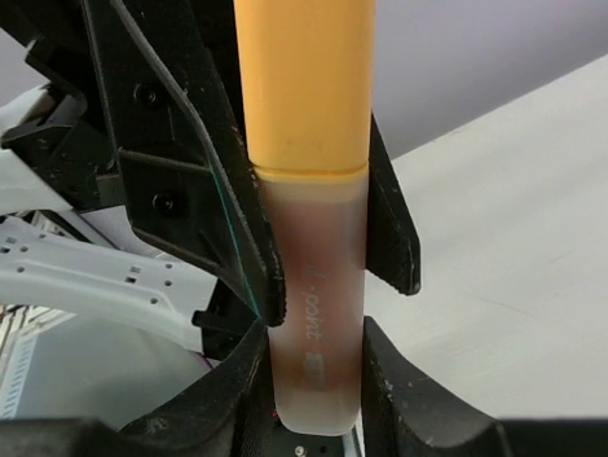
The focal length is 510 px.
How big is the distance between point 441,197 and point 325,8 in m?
0.515

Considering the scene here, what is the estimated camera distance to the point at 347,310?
114 mm

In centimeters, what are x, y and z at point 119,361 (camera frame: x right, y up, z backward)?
(-24.1, -17.4, -66.0)

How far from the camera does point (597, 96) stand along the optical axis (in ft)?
1.847

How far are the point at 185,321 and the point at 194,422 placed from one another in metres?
0.333

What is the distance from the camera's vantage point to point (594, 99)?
0.562 metres

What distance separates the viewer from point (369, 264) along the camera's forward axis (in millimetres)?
108

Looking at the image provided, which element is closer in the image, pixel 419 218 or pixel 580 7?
pixel 419 218

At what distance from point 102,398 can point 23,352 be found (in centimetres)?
23.7

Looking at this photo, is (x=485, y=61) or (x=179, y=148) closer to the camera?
(x=179, y=148)

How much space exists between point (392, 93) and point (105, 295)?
0.441m

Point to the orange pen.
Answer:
(316,335)

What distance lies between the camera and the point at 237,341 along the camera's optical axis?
0.393 m

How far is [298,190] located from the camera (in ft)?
0.325

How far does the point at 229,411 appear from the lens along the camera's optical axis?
0.082 metres

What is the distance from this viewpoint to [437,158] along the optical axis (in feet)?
2.041

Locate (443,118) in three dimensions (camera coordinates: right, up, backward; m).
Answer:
(0.191, 0.150, -0.695)

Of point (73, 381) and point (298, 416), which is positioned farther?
point (73, 381)
